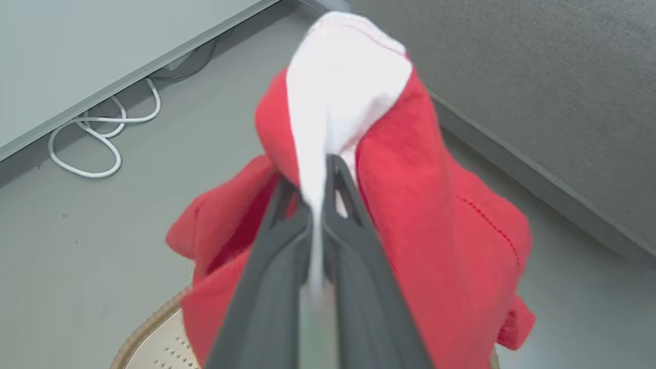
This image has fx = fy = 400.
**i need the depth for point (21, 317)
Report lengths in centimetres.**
51.3 cm

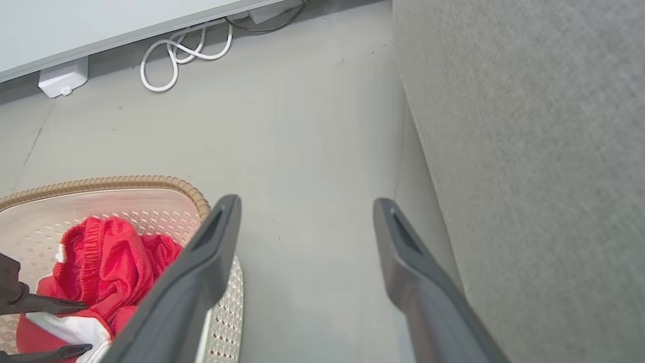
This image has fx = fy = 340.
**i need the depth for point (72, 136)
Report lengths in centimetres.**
60.5 cm

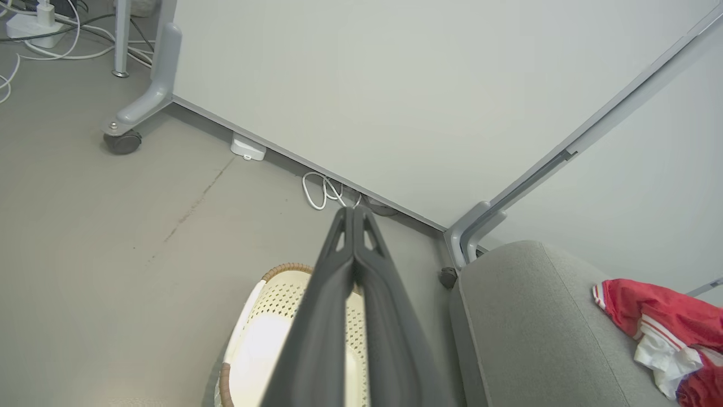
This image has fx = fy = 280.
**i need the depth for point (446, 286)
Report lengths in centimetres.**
87.3 cm

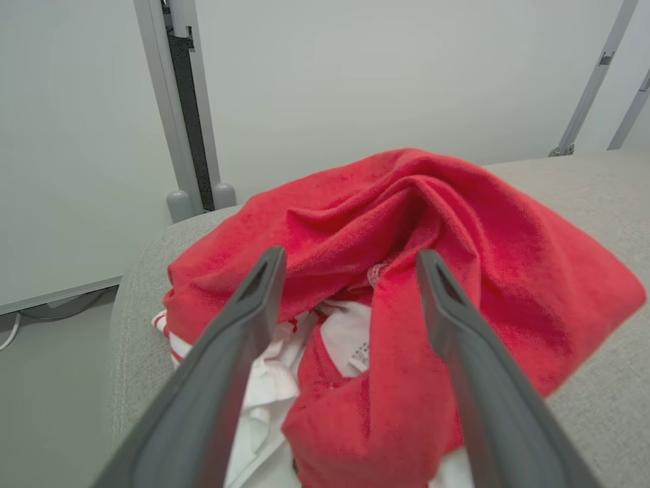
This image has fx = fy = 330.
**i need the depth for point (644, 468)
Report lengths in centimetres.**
16.4 cm

